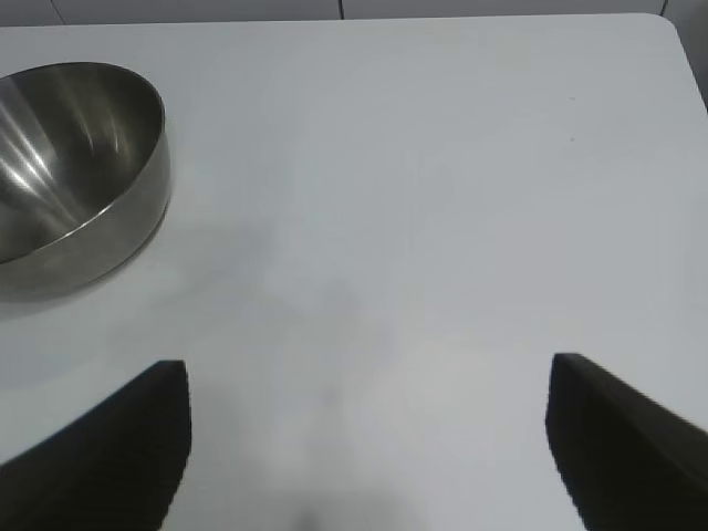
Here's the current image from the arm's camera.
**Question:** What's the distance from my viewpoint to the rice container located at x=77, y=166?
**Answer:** The depth is 18.0 inches.

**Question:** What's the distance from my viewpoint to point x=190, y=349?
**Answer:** The depth is 13.9 inches.

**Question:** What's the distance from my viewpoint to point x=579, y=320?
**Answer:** The depth is 14.2 inches.

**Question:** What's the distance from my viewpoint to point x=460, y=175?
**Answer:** The depth is 17.8 inches.

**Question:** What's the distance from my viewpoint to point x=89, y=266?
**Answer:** The depth is 14.3 inches.

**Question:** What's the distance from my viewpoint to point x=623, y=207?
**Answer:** The depth is 16.8 inches.

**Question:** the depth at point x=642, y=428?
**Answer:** It's 3.5 inches away.

